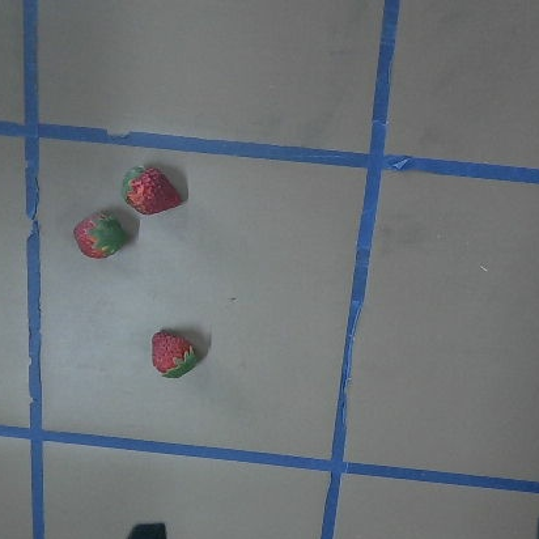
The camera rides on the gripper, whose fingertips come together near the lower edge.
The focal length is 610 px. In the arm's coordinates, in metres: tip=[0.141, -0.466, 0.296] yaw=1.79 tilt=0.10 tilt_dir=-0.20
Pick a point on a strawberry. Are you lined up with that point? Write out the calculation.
Strawberry: at (148, 190)
Spot straight below the gripper: (338, 316)
Gap right in the picture ≈ -0.126 m
Gap up in the picture ≈ 0.095 m
Picture right, in the arm's axes = (cos(yaw), sin(yaw)) = (cos(1.79), sin(1.79)) = (-0.217, 0.976)
Picture up, in the arm's axes = (-sin(yaw), cos(yaw)) = (-0.976, -0.217)
Move = gap right · picture right + gap up · picture up = -0.126 · (-0.217, 0.976) + 0.095 · (-0.976, -0.217) = (-0.065, -0.144) m
Target = tip + move = (0.141, -0.466) + (-0.065, -0.144) = (0.076, -0.610) m
Distance to move = √((-0.065)² + (-0.144)²) = 0.158 m
Lined up (within 0.02 m)? 0.158 ≥ 0.02, so no
